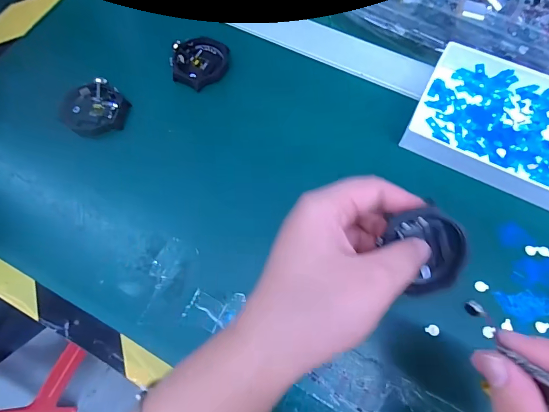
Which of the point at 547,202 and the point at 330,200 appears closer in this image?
the point at 330,200

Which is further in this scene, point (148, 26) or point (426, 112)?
point (148, 26)

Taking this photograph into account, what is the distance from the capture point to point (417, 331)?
0.238 meters

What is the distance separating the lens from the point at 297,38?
13.00 inches

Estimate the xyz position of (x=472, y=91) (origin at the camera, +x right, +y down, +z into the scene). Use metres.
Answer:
(0.175, -0.101, 0.304)

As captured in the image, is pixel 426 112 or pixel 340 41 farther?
pixel 340 41

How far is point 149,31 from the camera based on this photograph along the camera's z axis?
16.21 inches

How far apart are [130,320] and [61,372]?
0.733 m

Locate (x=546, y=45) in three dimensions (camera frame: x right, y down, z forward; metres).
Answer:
(0.225, -0.133, 0.285)

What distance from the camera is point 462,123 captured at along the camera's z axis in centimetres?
29.4

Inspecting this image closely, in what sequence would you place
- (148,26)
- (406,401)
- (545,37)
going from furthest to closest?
(148,26) > (545,37) > (406,401)

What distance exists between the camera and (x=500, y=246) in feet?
0.849

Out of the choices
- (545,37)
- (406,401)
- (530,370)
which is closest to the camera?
(530,370)

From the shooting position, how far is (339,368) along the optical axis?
0.228 meters

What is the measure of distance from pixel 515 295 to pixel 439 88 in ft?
0.591

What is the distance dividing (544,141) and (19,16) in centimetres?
50.7

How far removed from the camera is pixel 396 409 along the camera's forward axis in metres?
0.220

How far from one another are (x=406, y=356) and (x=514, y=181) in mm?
153

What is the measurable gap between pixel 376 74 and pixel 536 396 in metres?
0.267

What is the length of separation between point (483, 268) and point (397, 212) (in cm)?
10.9

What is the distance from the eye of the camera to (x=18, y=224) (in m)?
0.318

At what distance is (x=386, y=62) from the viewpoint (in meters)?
0.319

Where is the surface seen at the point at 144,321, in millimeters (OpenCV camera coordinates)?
(-90, 80, 239)
